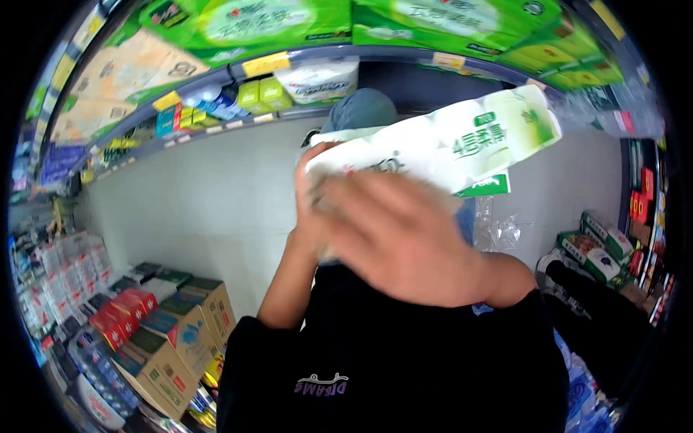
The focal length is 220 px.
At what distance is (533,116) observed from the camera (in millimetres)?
186

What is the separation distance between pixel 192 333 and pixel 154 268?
0.579 meters

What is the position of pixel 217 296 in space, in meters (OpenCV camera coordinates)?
(-0.622, 0.353, 0.903)

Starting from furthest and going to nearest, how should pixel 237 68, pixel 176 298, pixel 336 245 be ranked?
1. pixel 176 298
2. pixel 237 68
3. pixel 336 245

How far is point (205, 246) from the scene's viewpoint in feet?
3.105

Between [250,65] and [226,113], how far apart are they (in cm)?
32.5

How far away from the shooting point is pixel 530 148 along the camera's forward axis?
0.191 m

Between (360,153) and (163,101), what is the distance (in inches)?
22.50

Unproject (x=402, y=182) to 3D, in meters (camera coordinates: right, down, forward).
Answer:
(0.043, -0.032, 0.163)

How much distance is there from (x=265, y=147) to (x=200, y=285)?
77.2 cm

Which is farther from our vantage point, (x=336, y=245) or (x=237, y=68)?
(x=237, y=68)

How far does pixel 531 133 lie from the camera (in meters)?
0.188

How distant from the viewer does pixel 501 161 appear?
19.6cm

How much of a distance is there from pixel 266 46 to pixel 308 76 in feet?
0.540

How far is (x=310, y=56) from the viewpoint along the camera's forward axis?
15.99 inches

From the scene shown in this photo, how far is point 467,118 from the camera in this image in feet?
0.638

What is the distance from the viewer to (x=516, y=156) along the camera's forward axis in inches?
7.60

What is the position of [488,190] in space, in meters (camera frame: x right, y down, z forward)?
(0.255, -0.059, 0.332)

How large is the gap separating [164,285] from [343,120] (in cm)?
114.0

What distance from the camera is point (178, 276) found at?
936 millimetres

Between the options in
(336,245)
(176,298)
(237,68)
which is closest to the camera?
(336,245)
